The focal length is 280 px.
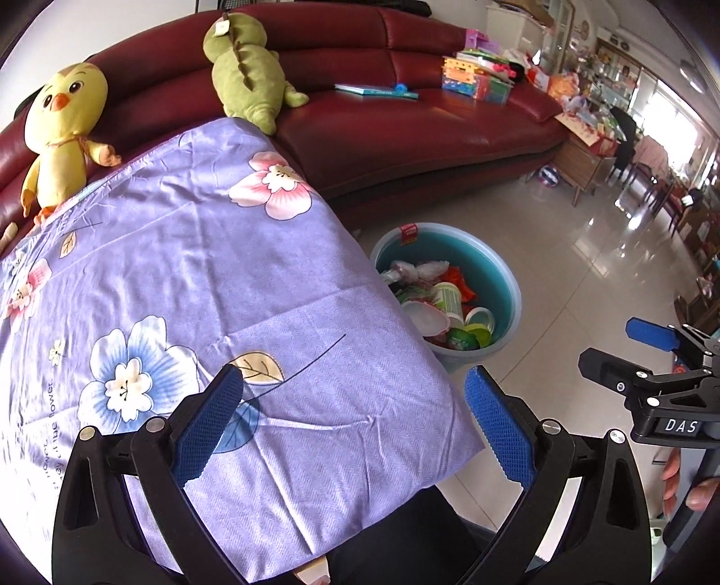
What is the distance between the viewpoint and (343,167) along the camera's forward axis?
615mm

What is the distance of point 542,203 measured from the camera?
51.27 inches

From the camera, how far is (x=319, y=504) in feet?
0.51

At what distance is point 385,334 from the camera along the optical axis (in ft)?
0.78

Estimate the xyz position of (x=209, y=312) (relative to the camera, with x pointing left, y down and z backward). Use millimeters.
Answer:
(136, 20, -241)

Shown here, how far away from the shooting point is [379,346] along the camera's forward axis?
232mm

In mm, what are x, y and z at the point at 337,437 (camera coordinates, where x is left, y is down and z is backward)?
(10, 109, -188)

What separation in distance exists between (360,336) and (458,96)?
4.503 ft

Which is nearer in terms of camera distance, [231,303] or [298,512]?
[298,512]

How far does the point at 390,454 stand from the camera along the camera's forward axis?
0.590ft

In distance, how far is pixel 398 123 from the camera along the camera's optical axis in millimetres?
705

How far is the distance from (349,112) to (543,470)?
0.88 m

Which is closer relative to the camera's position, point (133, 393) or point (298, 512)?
point (298, 512)

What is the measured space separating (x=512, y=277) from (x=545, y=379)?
600 mm

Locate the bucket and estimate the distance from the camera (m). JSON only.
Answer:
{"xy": [504, 288], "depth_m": 0.384}

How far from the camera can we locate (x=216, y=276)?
266 mm

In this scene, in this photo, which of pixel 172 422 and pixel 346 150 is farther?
pixel 346 150

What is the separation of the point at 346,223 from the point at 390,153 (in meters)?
0.24

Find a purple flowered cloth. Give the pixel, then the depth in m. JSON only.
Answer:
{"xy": [180, 279], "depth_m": 0.262}
